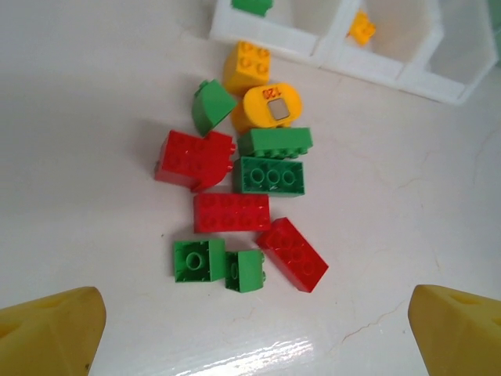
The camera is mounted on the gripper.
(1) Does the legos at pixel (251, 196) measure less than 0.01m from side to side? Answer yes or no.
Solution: no
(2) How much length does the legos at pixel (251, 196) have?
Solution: 6.6cm
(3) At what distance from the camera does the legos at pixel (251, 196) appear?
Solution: 26.5cm
